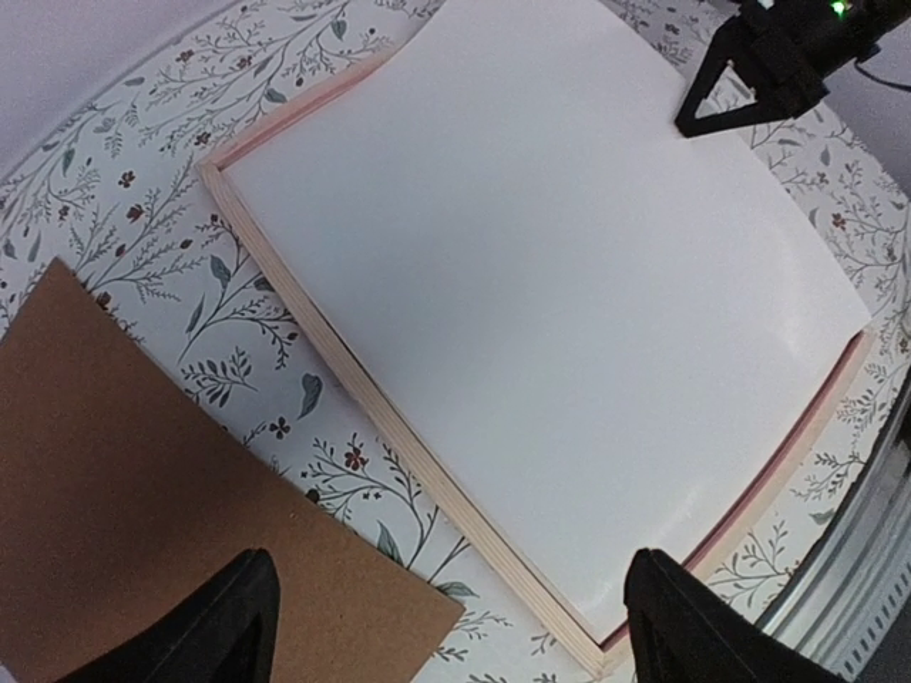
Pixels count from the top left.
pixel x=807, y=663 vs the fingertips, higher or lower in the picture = lower
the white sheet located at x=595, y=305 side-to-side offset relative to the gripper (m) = right: 0.09
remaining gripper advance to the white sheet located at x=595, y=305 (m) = 0.22
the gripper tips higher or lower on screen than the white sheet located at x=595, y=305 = lower
